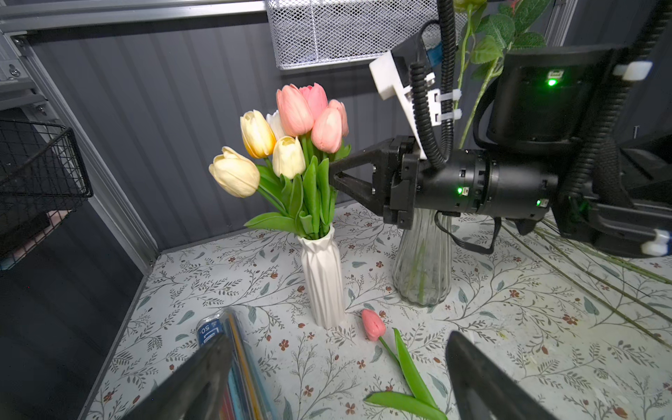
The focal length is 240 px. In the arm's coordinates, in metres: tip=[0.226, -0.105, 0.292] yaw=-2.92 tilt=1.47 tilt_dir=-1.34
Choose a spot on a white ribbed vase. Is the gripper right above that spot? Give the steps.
White ribbed vase: at (322, 276)
Going straight down, the gripper lands: below the picture
Gap right in the picture ~ -0.035 m
Gap up in the picture ~ 0.178 m
Picture right, in the arm's axes = (cos(yaw), sin(yaw)) = (cos(-2.92), sin(-2.92)) = (-0.976, -0.220)
Picture up, in the arm's axes = (-sin(yaw), cos(yaw)) = (0.220, -0.976)
Move = gap right * picture right + gap up * picture up = -0.035 * (-0.976, -0.220) + 0.178 * (0.220, -0.976) = (0.073, -0.166) m
Goal = tip + move = (0.226, -0.105) + (0.073, -0.166) = (0.299, -0.271) m
Length of the move = sqrt(0.073**2 + (-0.166)**2) = 0.181 m
Lined up (within 0.02 m)? 0.181 >= 0.02, so no
